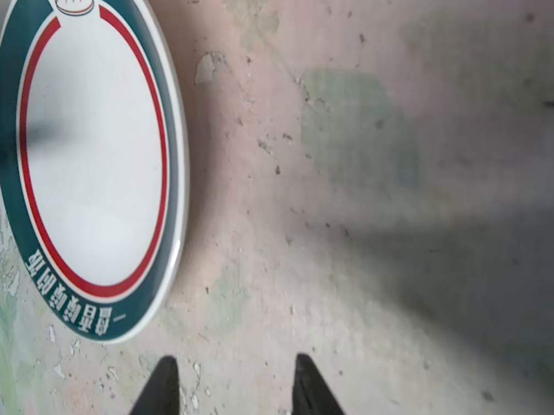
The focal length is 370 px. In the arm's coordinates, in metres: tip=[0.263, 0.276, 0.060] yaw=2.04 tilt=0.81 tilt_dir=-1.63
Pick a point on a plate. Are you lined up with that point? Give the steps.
Plate: at (90, 129)
Going straight down, the gripper lands at: (310, 306)
Error right in the image ≈ -0.113 m
Error up in the image ≈ 0.055 m
Image right, in the arm's axes = (cos(yaw), sin(yaw)) = (cos(2.04), sin(2.04)) = (-0.452, 0.892)
Image up, in the arm's axes = (-sin(yaw), cos(yaw)) = (-0.892, -0.452)
Move = error right × image right + error up × image up = -0.113 × (-0.452, 0.892) + 0.055 × (-0.892, -0.452) = (0.002, -0.126) m
Target = tip + move = (0.263, 0.276) + (0.002, -0.126) = (0.265, 0.150) m
Distance to move = √(0.002² + (-0.126)²) = 0.126 m
Lined up (within 0.02 m)? 0.126 ≥ 0.02, so no
